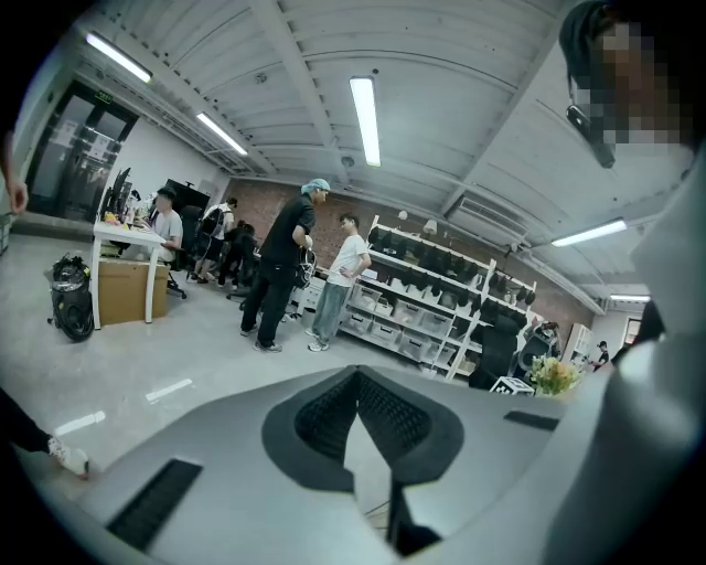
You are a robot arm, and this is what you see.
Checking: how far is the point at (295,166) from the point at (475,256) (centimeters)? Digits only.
434.0
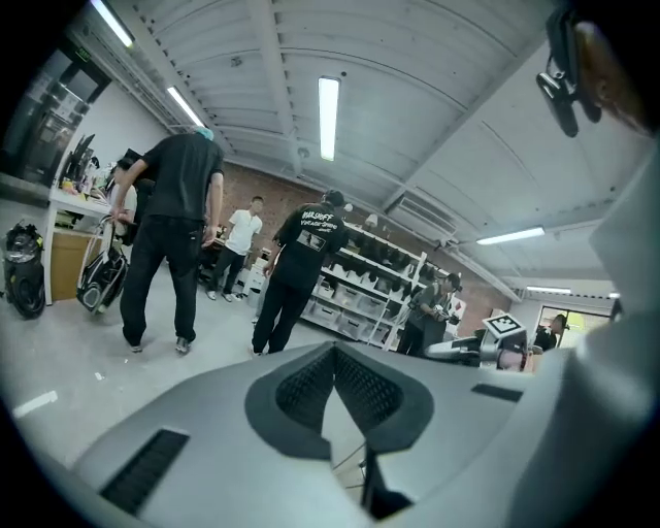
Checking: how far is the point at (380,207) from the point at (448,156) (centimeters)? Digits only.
180.2
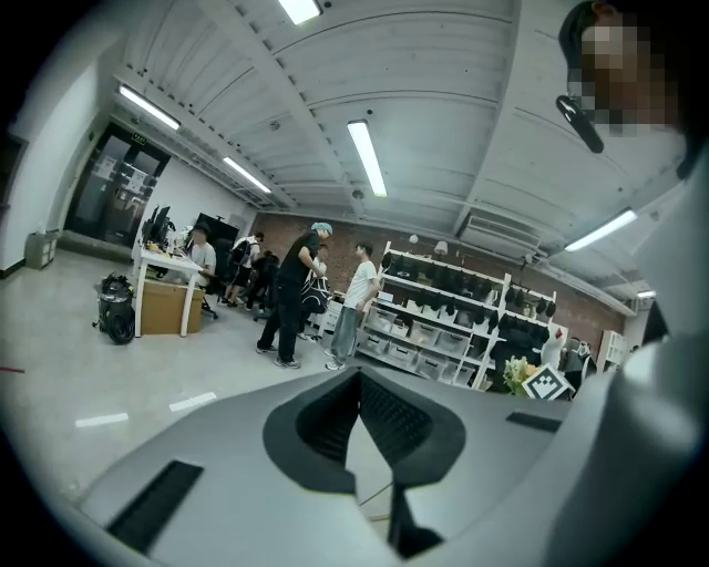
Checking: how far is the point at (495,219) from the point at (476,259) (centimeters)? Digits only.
91.7
